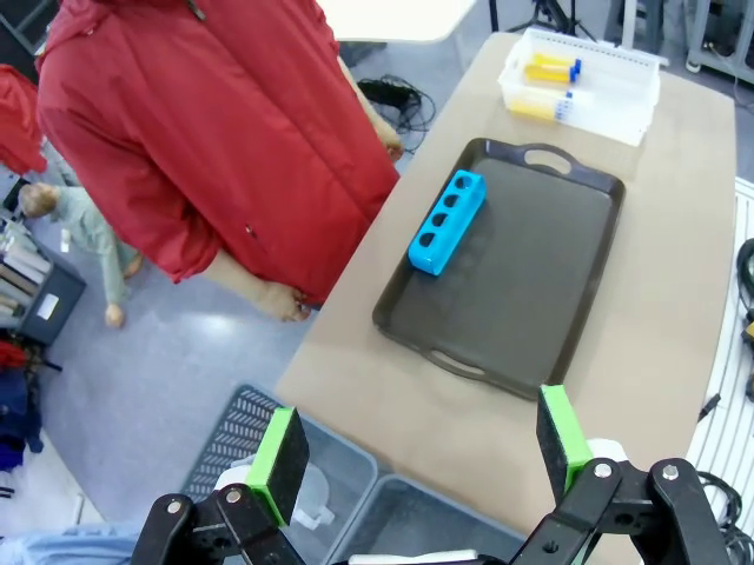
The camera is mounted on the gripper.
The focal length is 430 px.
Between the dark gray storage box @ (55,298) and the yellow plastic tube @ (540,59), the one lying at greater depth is the dark gray storage box.
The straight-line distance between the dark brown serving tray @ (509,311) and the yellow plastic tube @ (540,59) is 22.0 inches.
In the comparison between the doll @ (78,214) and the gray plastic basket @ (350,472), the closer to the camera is the gray plastic basket.
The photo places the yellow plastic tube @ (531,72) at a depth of 30.2 inches.
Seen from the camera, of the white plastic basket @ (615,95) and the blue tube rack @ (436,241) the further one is the white plastic basket.
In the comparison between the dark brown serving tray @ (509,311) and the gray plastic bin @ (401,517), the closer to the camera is the gray plastic bin.
